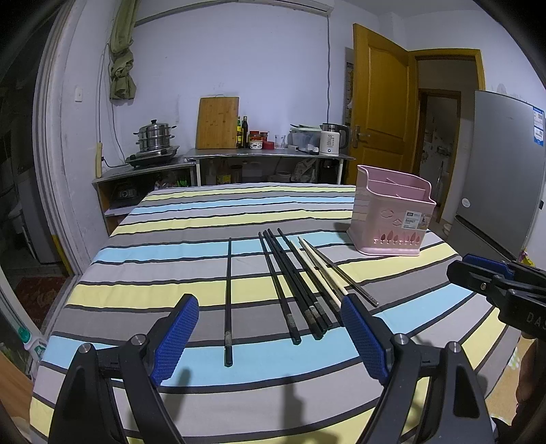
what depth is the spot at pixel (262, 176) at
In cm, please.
The camera is 167.3 centimeters from the spot at pixel (262, 176).

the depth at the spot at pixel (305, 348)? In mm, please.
190 millimeters, roughly.

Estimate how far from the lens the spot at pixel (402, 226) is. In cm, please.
Its depth is about 31.5 centimeters.

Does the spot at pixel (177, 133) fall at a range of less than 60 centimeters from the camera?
No.

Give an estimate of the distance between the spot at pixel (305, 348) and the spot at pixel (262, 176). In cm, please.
It comes to 161.2 centimeters.

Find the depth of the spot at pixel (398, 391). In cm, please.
The depth is 4.2 centimeters.

